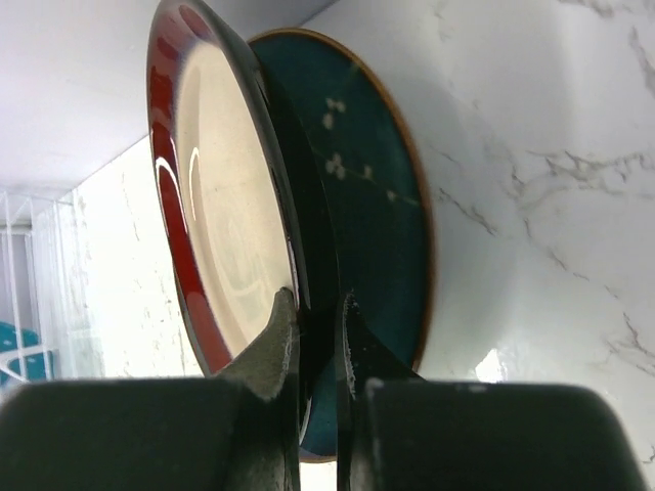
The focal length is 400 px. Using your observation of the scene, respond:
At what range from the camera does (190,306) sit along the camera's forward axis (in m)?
0.276

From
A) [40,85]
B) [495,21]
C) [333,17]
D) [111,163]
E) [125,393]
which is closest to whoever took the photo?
[125,393]

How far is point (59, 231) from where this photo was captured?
0.638 metres

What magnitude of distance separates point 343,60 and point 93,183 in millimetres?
459

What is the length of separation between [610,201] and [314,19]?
0.578 feet

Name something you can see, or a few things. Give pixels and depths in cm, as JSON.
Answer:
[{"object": "red-brown-rimmed cream plate", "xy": [220, 226], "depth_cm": 23.7}, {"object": "dark teal plate", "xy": [379, 205], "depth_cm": 15.3}]

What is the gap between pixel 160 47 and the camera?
0.206 m

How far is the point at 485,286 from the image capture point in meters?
0.166

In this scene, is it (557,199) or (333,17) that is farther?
(333,17)

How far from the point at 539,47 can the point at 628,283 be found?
90 millimetres

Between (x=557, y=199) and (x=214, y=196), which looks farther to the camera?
(x=214, y=196)

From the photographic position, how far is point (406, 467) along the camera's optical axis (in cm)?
3.0

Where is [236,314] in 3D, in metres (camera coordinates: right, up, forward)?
(-0.054, -0.041, 0.242)

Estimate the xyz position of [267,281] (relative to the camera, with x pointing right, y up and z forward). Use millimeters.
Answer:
(-28, -17, 196)

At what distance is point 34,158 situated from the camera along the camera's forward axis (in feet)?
1.378

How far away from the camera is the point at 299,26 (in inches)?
9.05

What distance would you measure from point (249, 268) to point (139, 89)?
0.587 feet

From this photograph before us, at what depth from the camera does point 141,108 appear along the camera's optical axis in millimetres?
328
